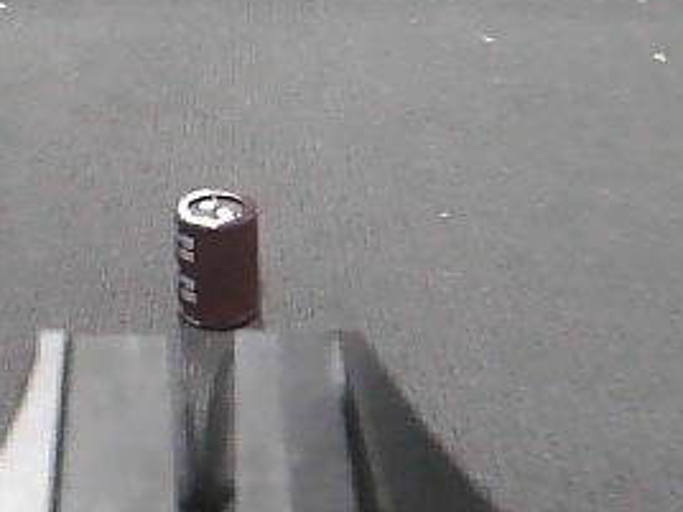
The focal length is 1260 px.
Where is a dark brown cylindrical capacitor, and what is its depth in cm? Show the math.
Pixel: (215, 225)
Opposite edges: (217, 192), (217, 329)
Span in pixels = 329 - 192 = 137 px
True span: about 4.9 cm
Distance = focal length * true span / span in pixels = 1260 * 4.9 / 137 = 45.1 cm
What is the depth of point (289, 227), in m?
0.51
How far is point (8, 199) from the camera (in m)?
0.54
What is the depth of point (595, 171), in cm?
56.3
